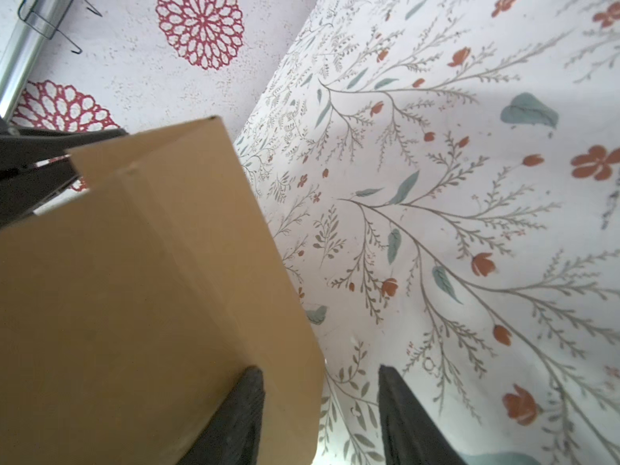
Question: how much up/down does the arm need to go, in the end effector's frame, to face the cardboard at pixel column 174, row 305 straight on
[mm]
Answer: 38 millimeters up

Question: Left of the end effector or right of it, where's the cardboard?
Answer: left

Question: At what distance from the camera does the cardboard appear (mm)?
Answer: 73 millimeters

